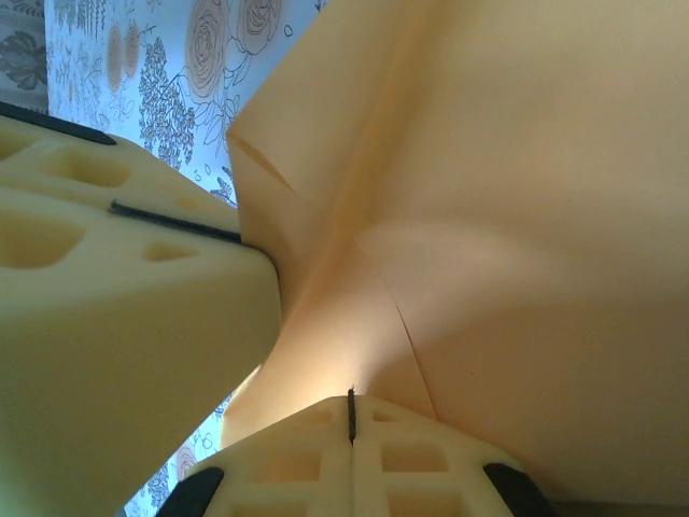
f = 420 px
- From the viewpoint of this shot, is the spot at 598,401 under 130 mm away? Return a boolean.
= true
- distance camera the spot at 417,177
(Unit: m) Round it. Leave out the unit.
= 0.08
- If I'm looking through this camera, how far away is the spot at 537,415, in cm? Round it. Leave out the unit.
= 7
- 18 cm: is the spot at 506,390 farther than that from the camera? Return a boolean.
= false
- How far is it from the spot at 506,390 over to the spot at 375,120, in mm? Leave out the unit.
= 54
